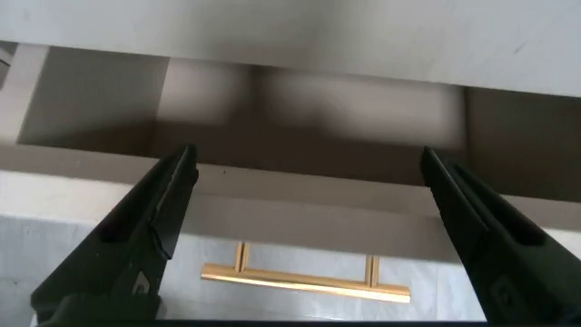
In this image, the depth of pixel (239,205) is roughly 5.3 inches.
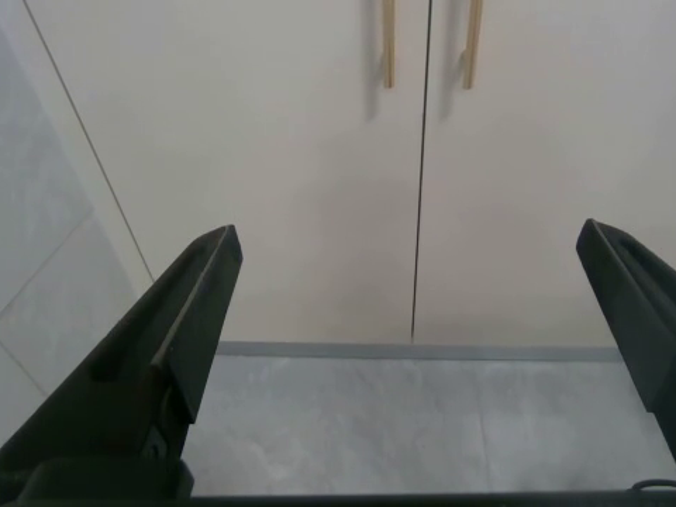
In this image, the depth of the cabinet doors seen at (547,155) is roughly 20.7 inches.
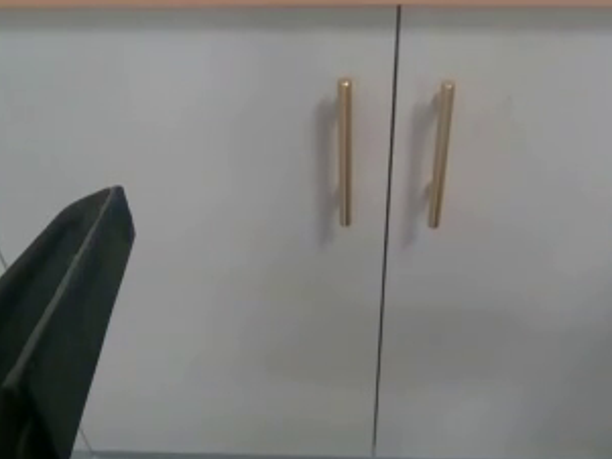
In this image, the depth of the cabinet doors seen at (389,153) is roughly 23.1 inches.
